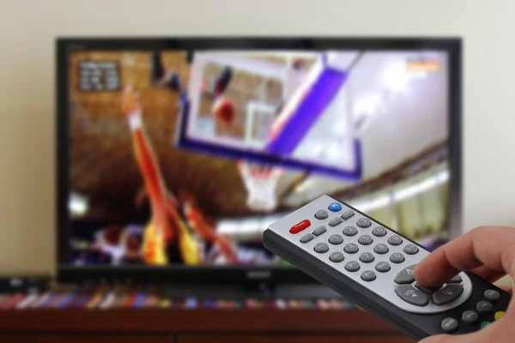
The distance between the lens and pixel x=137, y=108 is 7.0 ft.
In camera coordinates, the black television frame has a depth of 7.0 ft.
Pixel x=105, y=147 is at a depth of 7.0 ft.
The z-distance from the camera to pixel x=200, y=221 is 7.0 ft.
